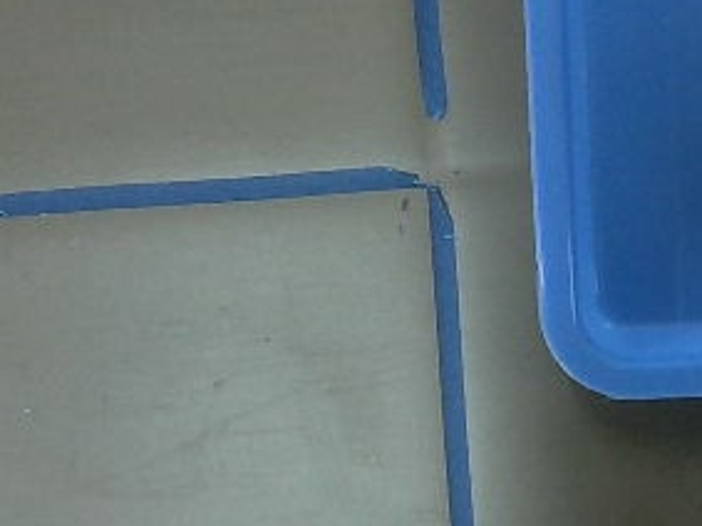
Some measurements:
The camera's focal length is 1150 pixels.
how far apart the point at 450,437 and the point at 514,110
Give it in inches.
5.6 in
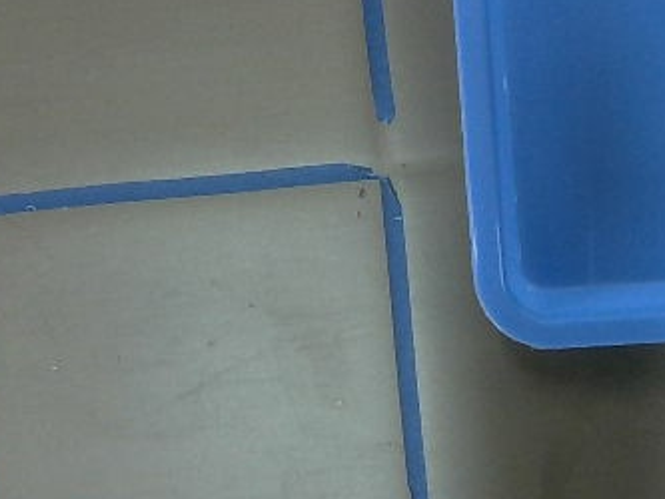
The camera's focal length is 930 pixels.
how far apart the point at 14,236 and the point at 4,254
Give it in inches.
0.4 in
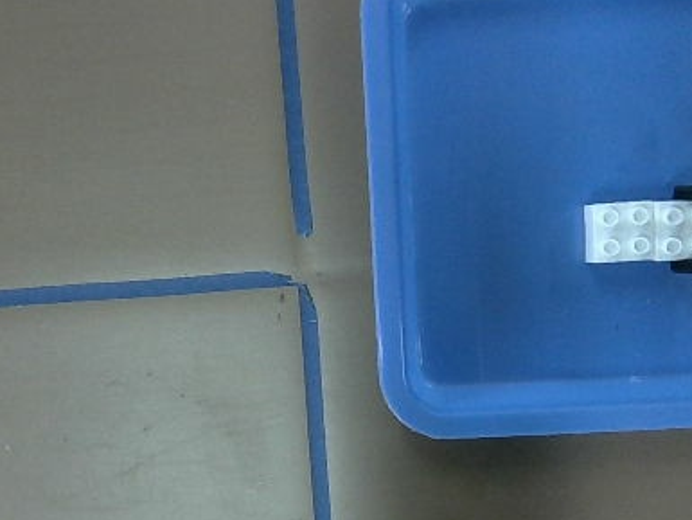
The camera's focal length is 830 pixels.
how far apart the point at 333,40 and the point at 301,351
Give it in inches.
7.0 in
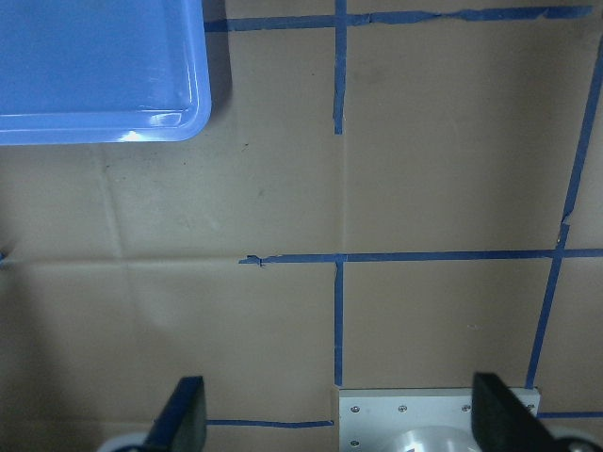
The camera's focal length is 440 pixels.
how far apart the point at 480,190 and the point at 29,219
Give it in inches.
19.1 in
